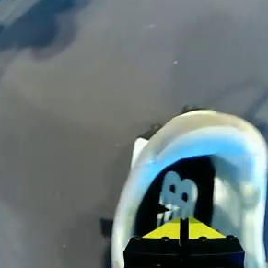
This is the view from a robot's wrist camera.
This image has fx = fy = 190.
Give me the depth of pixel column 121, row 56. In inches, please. That's 8.2 in.
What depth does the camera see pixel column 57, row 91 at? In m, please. Around 0.206 m.
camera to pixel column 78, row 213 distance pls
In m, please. Its depth is about 0.179 m.
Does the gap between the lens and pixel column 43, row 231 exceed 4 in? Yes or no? yes
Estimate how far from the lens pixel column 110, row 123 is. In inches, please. Estimated at 7.6 in.
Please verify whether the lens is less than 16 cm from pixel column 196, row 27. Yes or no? no
